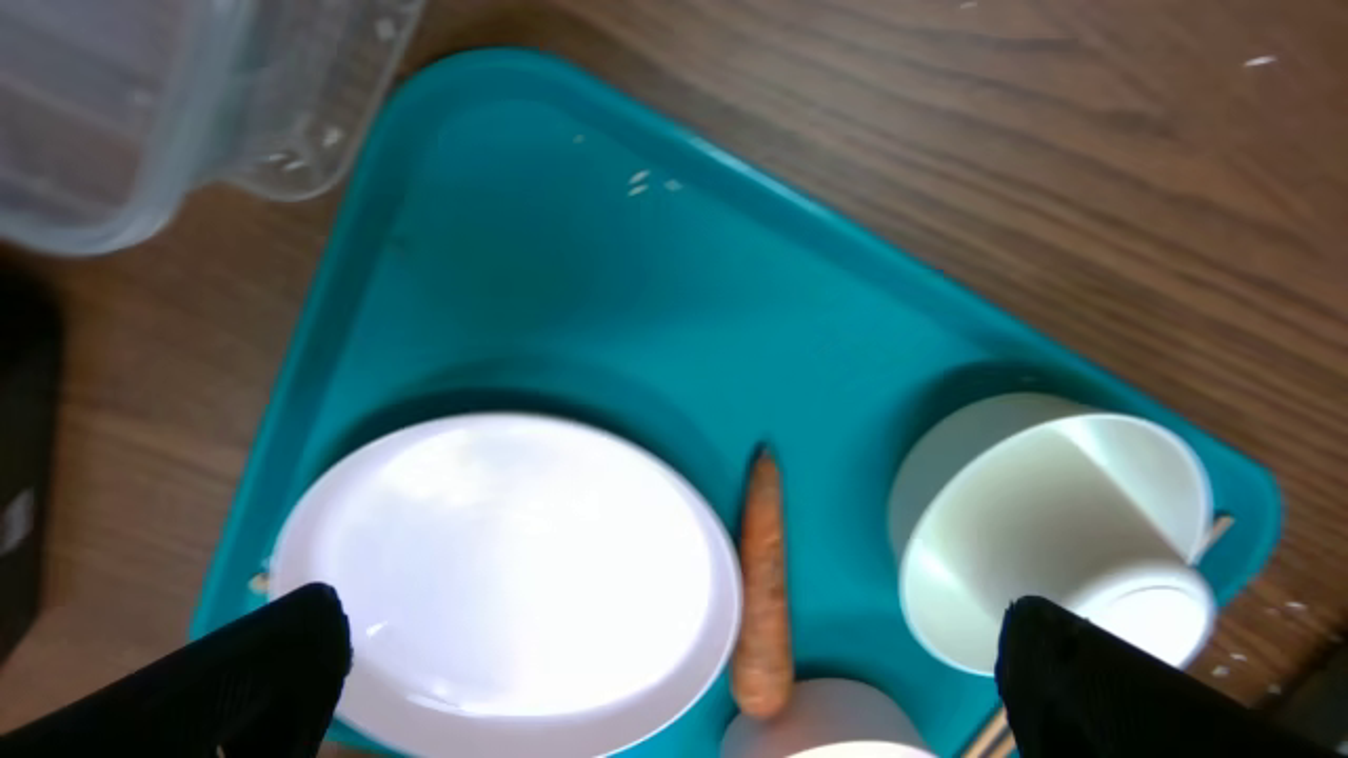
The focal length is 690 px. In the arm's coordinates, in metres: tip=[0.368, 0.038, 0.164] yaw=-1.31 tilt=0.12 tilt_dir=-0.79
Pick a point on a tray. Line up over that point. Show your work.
Tray: at (578, 272)
Going straight down, the gripper lands at: (627, 294)
Error right in the picture ≈ -0.017 m
Error up in the picture ≈ 0.009 m
Picture right, in the arm's axes = (cos(yaw), sin(yaw)) = (cos(-1.31), sin(-1.31)) = (0.258, -0.966)
Picture up, in the arm's axes = (-sin(yaw), cos(yaw)) = (0.966, 0.258)
Move = error right × picture right + error up × picture up = -0.017 × (0.258, -0.966) + 0.009 × (0.966, 0.258) = (0.004, 0.019) m
Goal = tip + move = (0.368, 0.038) + (0.004, 0.019) = (0.372, 0.057) m
Distance to move = √(0.004² + 0.019²) = 0.019 m
Lined up before moving (within 0.02 m)? 0.019 < 0.02, so yes
